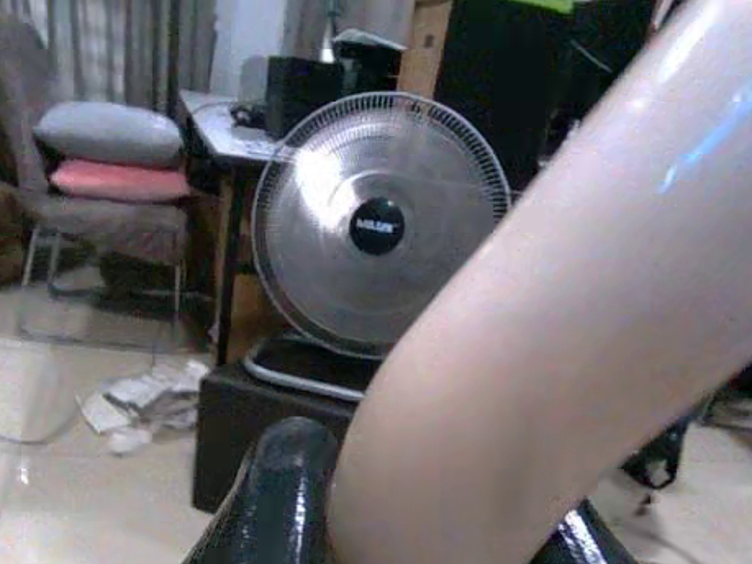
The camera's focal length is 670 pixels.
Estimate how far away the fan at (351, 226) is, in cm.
106.9
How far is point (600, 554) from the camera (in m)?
0.063
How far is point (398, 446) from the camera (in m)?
0.061
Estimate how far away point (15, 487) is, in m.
1.237
